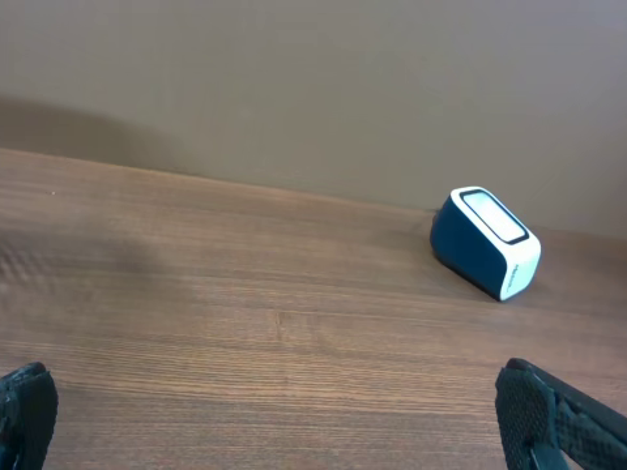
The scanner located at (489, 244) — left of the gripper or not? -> no
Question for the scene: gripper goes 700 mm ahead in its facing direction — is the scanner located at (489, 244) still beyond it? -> no
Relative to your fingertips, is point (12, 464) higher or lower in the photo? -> lower
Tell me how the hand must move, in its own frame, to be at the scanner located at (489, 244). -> right 235 mm, then down 142 mm, then forward 345 mm
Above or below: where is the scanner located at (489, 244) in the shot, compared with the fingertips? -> above
